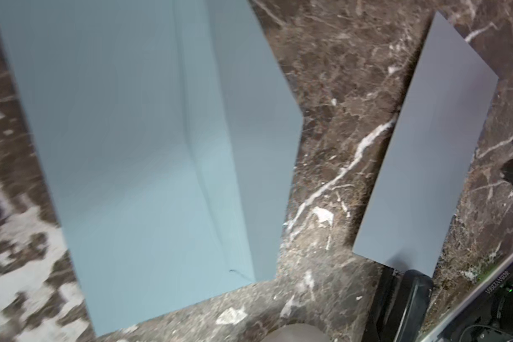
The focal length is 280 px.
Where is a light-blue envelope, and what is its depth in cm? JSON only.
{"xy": [127, 130], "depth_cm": 17.9}
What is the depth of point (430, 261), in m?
0.295
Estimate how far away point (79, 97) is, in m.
0.167
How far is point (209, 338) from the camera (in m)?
0.219
